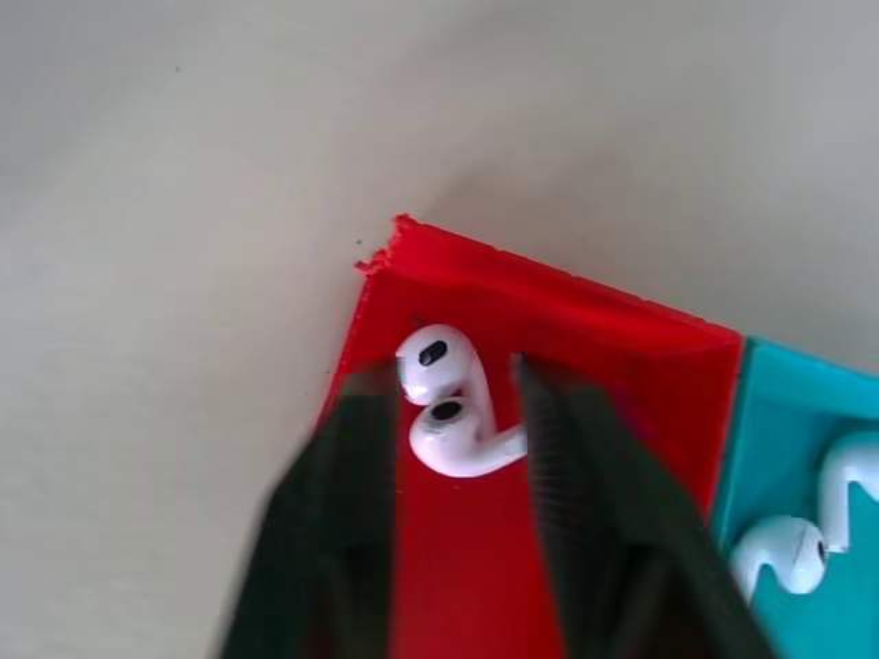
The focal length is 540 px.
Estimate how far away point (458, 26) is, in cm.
13.3
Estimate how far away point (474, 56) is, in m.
0.132
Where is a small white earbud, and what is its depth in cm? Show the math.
Location: (786, 542)
Edges: (774, 516), (782, 586)
Span in the image = √((782 - 774)² + (586 - 516)²) = 70 px
Physical span ≈ 1.7 cm
Distance = focal length · physical span / span in the image = 540 · 1.7 / 70 = 13.1 cm
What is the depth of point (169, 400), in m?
0.116
